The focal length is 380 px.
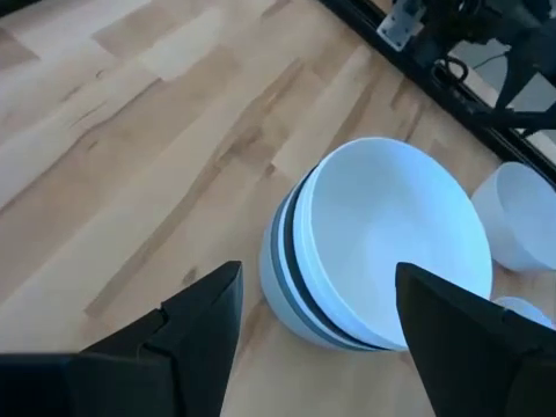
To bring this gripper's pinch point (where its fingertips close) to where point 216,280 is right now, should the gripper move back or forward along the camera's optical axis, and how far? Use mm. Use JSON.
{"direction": "back", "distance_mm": 18}

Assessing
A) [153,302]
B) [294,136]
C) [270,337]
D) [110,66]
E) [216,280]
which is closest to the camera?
[216,280]

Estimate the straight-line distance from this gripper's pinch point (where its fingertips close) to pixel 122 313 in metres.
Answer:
0.226

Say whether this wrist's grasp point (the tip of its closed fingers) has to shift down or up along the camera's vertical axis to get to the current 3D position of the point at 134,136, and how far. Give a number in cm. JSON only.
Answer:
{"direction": "up", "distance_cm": 8.7}

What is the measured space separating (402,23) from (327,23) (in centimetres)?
12.7

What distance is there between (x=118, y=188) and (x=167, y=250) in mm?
68

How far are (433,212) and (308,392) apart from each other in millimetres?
184

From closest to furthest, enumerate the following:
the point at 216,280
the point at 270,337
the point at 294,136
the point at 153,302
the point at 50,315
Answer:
the point at 216,280 < the point at 50,315 < the point at 153,302 < the point at 270,337 < the point at 294,136

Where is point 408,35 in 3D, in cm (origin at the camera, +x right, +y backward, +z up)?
(20.7, -59.0, 27.5)

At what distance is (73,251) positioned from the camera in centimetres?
28.8

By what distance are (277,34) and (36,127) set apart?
0.320m

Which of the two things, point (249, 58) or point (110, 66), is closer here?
point (110, 66)

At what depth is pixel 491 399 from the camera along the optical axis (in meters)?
0.063

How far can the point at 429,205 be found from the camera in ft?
0.975

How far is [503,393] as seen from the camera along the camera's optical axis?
0.060m

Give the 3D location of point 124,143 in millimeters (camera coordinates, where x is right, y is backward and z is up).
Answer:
(-139, -343, 59)

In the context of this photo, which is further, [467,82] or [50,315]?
[467,82]

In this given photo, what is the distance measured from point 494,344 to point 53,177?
32.8 cm

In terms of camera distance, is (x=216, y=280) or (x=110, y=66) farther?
(x=110, y=66)

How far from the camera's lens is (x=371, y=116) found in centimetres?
51.7

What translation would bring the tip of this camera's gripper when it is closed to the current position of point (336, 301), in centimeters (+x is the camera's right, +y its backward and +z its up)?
(2.4, -12.3, -3.8)

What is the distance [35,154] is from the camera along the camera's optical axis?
305mm

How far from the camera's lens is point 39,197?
0.293 metres

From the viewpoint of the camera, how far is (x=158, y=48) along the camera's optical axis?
40.4 centimetres

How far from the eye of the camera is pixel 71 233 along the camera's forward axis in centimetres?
29.2

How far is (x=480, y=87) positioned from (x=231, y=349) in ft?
2.423

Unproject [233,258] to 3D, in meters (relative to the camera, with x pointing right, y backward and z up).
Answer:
(-0.040, -0.342, -0.046)
